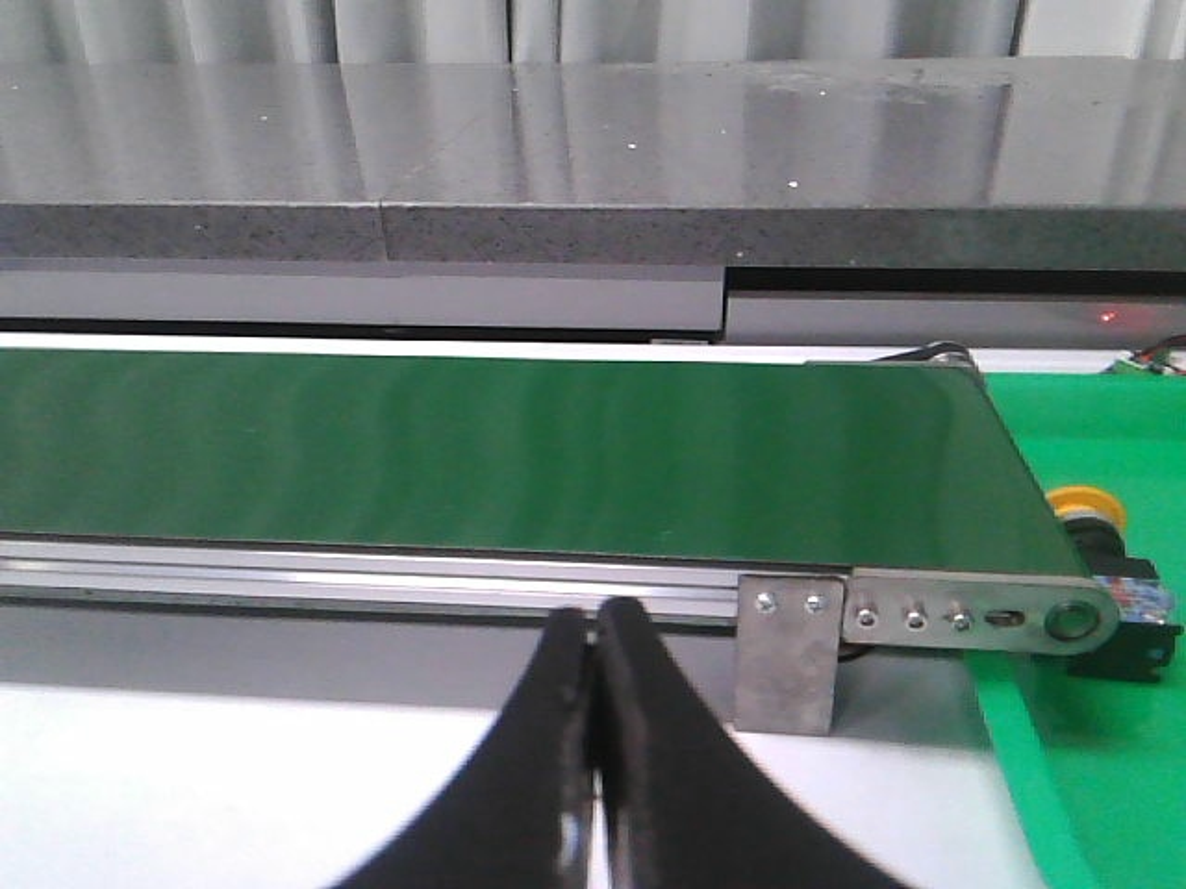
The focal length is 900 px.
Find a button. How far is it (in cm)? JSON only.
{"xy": [1097, 525], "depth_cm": 36.4}
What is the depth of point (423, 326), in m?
0.619
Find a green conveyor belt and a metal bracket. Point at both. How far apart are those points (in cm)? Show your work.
Green conveyor belt: at (501, 456), depth ~ 35.6 cm
Metal bracket: at (790, 649), depth ~ 29.9 cm
Offset across the image ~ 11.9 cm
Depth offset = 35.6 - 29.9 = 5.7 cm
Distance = sqrt(offset across the image**2 + depth offset**2) = sqrt(11.9**2 + 5.7**2) = 13.2 cm
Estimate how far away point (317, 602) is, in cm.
32.7
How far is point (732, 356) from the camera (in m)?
0.576
